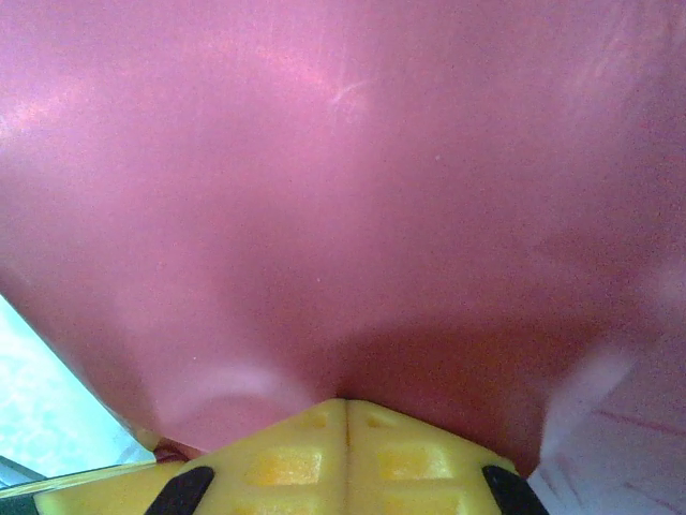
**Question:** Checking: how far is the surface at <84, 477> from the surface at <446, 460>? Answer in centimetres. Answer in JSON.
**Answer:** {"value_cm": 9.9}

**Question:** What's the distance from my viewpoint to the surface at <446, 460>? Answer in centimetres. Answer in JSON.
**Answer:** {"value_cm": 6.7}

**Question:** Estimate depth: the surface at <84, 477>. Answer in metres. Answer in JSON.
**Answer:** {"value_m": 0.111}

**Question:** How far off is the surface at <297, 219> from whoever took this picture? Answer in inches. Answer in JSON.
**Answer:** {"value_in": 2.7}

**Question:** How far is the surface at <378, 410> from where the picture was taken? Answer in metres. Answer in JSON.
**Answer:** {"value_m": 0.084}

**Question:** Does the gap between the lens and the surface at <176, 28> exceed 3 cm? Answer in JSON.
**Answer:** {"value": true}

